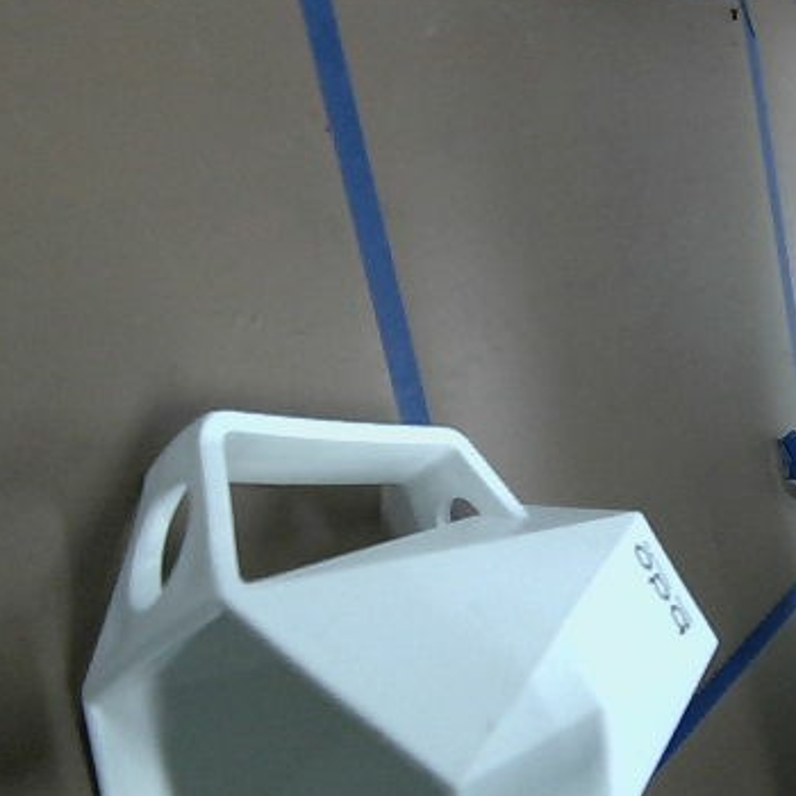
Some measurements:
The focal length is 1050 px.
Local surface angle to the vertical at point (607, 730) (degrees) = 77°
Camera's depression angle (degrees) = 43°
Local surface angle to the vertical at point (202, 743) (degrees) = 1°
